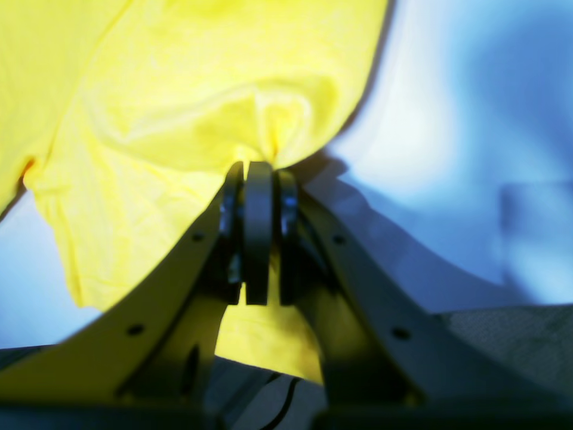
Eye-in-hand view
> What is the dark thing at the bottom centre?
It is the black gripper, with its fingers pointing up into the picture.
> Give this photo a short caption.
Gripper over rumpled yellow fabric
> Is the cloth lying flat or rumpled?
The cloth is rumpled, with creases and folds.
> Estimate how far from the lens the point at pixel (152, 89) is. (Unit: mm) A rough figure will do. Number only.
135
